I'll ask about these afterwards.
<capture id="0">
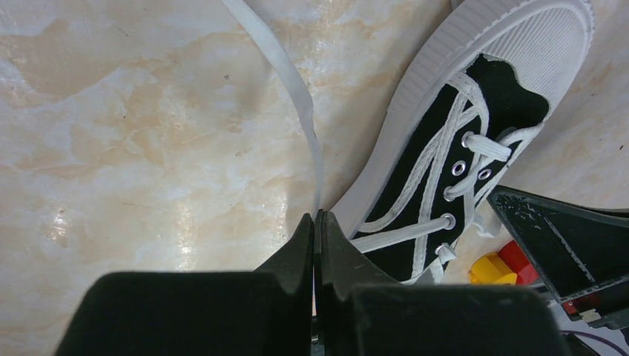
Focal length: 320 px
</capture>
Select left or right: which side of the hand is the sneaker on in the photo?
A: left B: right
B

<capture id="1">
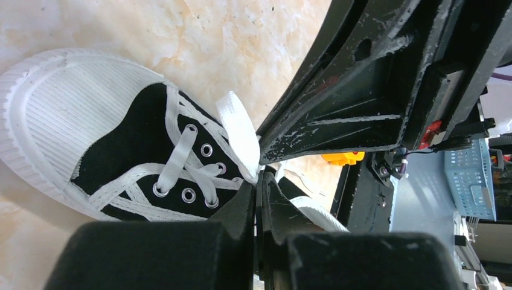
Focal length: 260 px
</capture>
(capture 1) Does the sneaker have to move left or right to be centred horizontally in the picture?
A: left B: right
B

